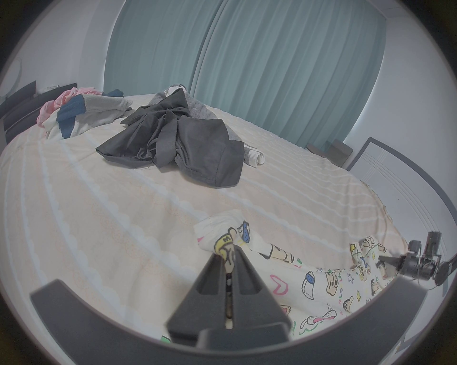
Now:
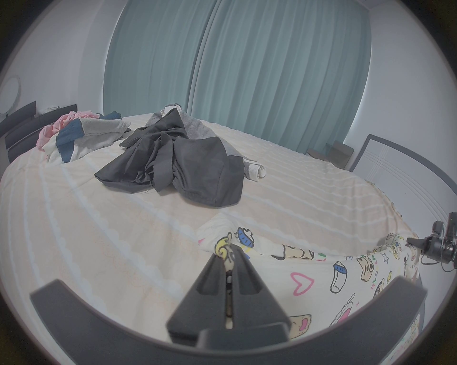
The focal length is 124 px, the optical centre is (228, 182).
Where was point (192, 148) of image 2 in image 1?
[196, 127]
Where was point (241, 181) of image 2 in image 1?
[240, 165]
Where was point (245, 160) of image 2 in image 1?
[245, 146]
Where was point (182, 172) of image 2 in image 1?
[185, 149]
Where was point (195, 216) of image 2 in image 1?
[195, 193]
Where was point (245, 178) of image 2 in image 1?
[245, 163]
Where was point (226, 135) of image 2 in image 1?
[228, 121]
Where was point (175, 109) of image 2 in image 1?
[180, 89]
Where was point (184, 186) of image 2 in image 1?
[186, 163]
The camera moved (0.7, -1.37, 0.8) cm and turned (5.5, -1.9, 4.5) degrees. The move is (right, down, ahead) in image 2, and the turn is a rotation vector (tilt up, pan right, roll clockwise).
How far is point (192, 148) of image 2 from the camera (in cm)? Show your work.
Same point in image 1: (196, 127)
Lens distortion: small
Corrected for the turn = (196, 127) rotated by (-5.5, 1.9, -4.5) degrees = (198, 143)
Disparity in x = 198 - 192 = 6 px, too small to triangulate
Estimated depth ~ 21.6 cm
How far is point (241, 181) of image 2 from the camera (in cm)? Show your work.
Same point in image 1: (240, 165)
Lens distortion: small
Corrected for the turn = (240, 165) rotated by (-5.5, 1.9, -4.5) degrees = (243, 176)
Disparity in y = 176 - 181 = -5 px, too small to triangulate
Estimated depth ~ 27.4 cm
